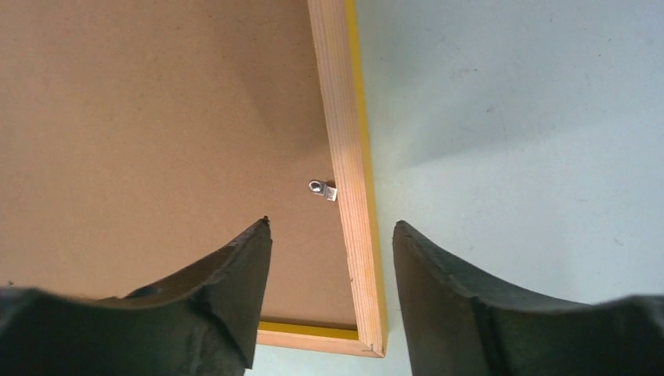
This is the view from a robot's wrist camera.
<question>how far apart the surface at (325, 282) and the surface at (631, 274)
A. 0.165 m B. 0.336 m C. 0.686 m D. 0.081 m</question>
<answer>A</answer>
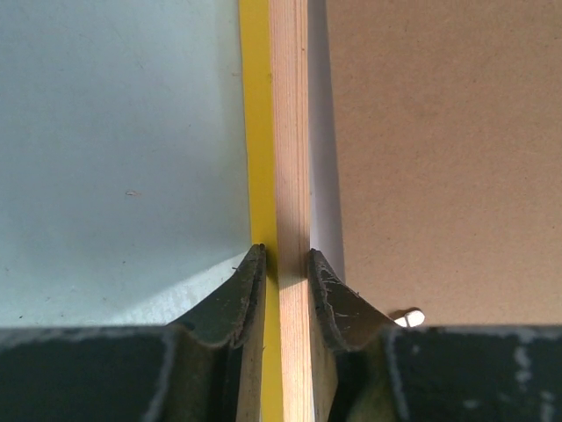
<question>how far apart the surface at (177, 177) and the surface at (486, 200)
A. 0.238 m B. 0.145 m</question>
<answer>B</answer>
